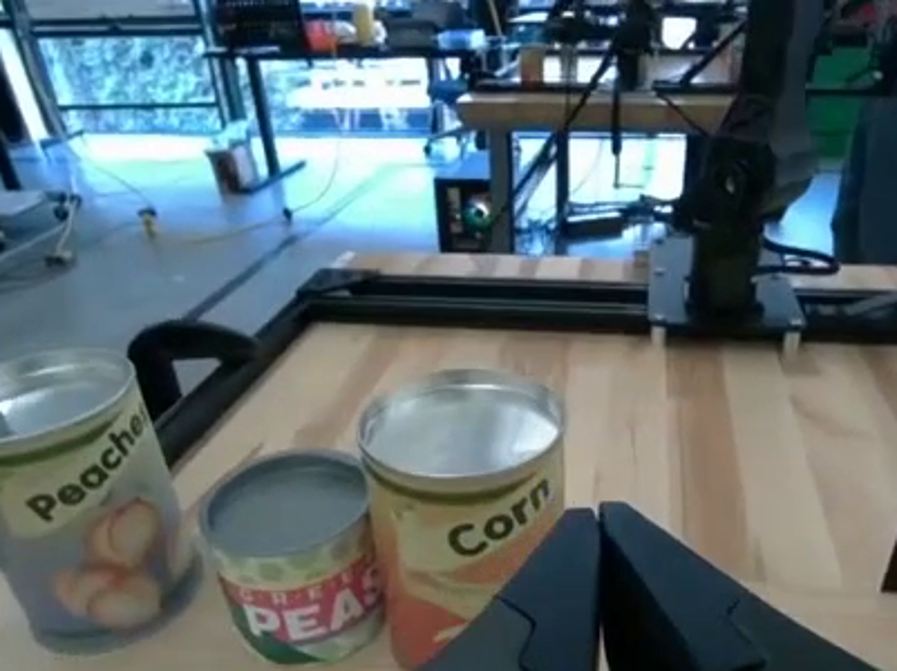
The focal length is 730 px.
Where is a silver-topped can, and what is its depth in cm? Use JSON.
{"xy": [39, 432], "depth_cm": 23.2}
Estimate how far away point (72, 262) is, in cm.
305.3
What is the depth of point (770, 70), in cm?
49.9
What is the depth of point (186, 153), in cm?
454.3
